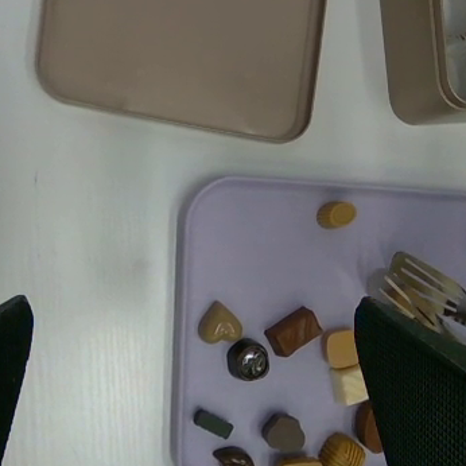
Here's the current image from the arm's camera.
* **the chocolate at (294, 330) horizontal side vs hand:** right
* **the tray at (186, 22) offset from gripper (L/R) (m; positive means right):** -0.007
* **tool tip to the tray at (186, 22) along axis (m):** 0.256
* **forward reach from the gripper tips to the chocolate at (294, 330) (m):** 0.103
